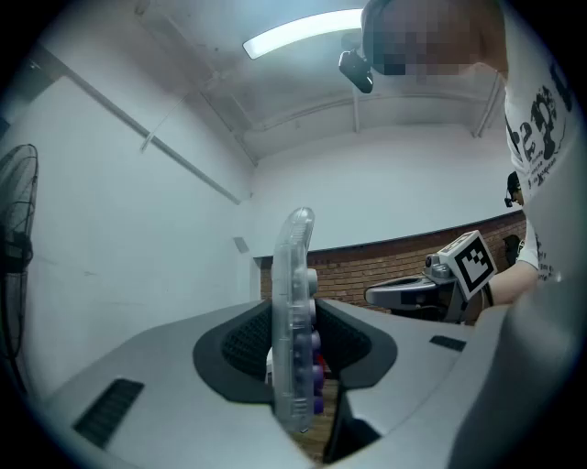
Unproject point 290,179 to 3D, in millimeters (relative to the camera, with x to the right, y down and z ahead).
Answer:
(-65, -829, 2002)

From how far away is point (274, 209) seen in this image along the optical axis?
1.920 m

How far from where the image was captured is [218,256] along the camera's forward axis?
1.465 metres

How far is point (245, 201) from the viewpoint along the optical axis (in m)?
1.981

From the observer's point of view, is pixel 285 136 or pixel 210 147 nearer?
pixel 210 147

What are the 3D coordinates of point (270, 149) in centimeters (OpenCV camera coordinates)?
(-44.4, -153.4, 227.0)

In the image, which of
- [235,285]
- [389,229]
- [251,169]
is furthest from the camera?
[251,169]

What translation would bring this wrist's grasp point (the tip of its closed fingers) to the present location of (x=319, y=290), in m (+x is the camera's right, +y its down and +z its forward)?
(0.290, 0.625, 1.452)

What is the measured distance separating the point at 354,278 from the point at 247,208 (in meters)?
1.691

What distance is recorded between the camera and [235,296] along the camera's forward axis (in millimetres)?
1574

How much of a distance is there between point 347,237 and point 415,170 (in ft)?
4.482

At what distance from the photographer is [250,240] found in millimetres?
1848

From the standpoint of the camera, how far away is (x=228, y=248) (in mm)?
1634

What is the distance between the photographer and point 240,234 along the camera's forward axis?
1.723 metres

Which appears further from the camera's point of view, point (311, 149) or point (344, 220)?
point (311, 149)

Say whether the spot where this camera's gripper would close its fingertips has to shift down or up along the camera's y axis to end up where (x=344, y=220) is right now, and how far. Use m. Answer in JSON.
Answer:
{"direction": "up", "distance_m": 0.213}

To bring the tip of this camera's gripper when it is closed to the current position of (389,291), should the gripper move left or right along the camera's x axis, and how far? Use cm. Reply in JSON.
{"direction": "right", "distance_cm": 12.7}

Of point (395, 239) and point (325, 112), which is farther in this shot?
point (325, 112)

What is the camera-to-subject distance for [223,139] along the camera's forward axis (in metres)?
1.627

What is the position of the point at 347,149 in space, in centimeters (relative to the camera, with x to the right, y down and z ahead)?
(79.6, -127.9, 183.6)

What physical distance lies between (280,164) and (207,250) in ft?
5.714

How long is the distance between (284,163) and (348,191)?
1184mm

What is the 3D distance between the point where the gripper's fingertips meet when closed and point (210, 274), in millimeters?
1542

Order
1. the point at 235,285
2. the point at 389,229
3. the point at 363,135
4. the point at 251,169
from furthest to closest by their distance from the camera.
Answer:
the point at 251,169 → the point at 363,135 → the point at 235,285 → the point at 389,229

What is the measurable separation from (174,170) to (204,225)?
646 mm

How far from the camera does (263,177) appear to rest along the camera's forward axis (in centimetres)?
221.5

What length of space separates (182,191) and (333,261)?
1811 millimetres
